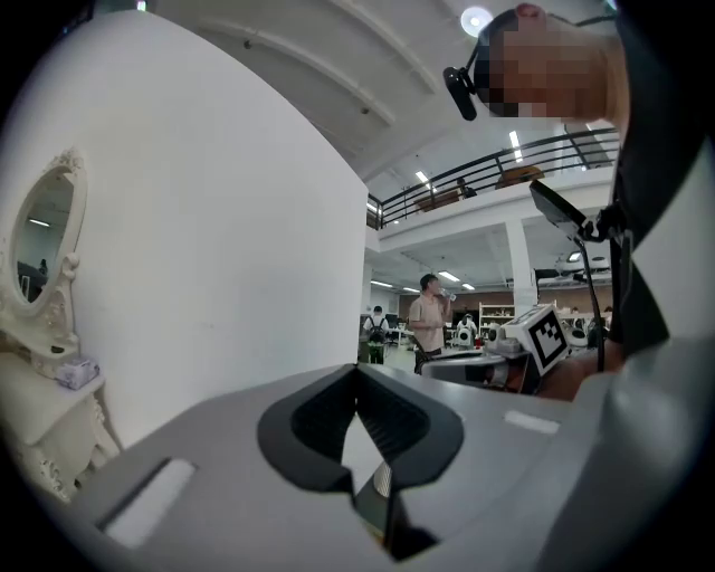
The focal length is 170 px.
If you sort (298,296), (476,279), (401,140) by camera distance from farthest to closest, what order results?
1. (476,279)
2. (401,140)
3. (298,296)

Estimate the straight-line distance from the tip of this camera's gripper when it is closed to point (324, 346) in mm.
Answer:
803

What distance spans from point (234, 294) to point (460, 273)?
519.4 cm

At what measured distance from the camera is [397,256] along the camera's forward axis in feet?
12.97

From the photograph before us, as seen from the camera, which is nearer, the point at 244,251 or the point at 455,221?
the point at 244,251

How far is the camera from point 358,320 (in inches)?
40.16

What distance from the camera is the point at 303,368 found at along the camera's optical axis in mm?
757

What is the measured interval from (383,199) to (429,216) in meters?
4.72

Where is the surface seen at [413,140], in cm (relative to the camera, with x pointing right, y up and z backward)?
(137.2, 349.9, -317.0)

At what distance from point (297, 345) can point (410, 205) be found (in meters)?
3.39

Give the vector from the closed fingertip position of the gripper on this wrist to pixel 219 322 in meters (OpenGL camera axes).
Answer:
(-0.541, -0.087, -0.435)

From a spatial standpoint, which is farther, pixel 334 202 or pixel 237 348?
pixel 334 202

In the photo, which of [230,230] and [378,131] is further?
[378,131]

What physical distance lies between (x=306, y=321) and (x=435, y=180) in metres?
3.39

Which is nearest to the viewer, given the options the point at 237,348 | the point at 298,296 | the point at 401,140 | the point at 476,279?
the point at 237,348

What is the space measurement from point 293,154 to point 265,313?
86.8 cm

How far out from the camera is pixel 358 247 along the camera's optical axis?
1059 millimetres

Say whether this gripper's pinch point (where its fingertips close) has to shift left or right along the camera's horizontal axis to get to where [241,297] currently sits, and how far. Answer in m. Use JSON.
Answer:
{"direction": "left", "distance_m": 0.475}

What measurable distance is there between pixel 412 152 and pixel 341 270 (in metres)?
4.24

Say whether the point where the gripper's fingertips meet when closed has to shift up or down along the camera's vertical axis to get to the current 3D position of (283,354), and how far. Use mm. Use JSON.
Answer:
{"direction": "down", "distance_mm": 257}

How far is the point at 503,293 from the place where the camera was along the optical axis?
4.58 metres

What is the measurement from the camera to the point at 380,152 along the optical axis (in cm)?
391.8

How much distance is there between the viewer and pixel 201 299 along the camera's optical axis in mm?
508

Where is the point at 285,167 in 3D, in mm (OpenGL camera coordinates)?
(-377, 636, -750)

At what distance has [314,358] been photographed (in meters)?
0.80

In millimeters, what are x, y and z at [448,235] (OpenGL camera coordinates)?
(1411, 787, -2342)

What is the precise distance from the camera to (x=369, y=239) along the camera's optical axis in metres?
3.20
